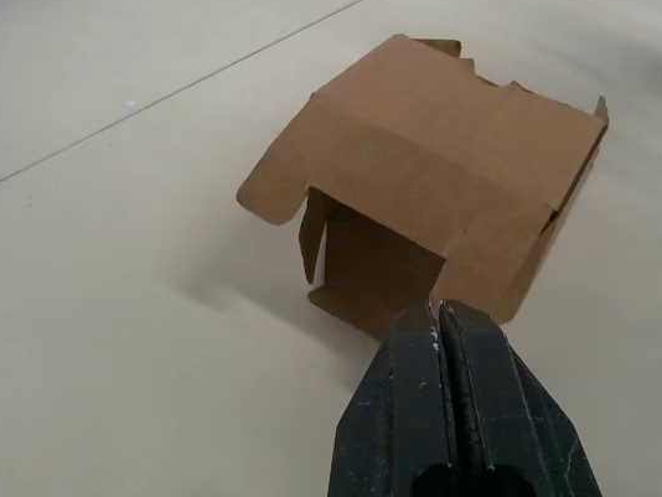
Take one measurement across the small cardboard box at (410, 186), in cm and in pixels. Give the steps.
True span ≈ 12.1 cm
Edge pixels: (342, 319), (473, 67)
Span in the image = √((473 − 342)² + (319 − 67)²) = 284 px
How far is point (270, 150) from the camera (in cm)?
17.2
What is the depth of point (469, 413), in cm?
6.3
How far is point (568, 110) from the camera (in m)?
0.194
